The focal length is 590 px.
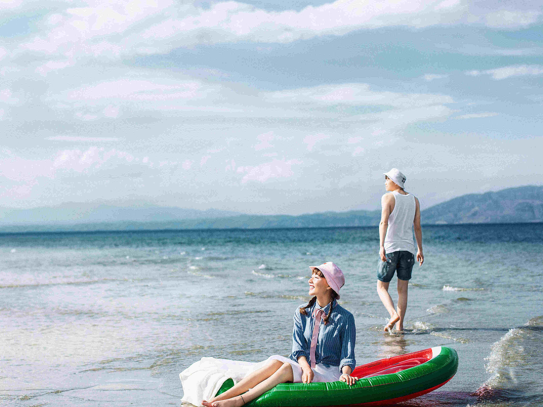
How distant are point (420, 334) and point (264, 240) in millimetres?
63079

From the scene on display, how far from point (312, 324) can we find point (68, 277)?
18326 mm

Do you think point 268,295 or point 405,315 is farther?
point 268,295

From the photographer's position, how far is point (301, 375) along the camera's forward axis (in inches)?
194

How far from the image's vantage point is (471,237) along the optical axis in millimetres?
66140

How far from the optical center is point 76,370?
6.66 metres

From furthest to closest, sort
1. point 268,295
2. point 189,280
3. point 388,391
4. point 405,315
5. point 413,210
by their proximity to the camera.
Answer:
point 189,280
point 268,295
point 405,315
point 413,210
point 388,391

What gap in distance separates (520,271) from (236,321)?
1196 cm

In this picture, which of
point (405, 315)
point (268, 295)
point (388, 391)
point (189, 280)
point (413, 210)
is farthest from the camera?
point (189, 280)

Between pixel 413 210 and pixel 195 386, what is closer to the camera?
pixel 195 386

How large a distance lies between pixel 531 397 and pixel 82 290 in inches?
525

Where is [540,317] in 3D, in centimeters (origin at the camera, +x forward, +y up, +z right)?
(938, -183, 430)

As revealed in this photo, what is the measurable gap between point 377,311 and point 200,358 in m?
4.44

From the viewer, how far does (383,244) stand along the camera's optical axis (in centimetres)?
806

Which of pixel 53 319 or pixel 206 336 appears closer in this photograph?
pixel 206 336

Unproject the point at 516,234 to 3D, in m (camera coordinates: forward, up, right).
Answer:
(71.90, -3.78, 30.01)

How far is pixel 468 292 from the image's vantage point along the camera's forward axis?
1333cm

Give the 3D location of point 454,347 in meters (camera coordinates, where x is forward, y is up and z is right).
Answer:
(7.32, -1.80, 2.28)

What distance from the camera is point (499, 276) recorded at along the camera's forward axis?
1727 centimetres

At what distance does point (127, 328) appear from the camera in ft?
31.4

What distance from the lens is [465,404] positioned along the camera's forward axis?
198 inches

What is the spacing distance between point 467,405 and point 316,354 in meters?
1.36

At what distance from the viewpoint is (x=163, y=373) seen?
21.2 feet
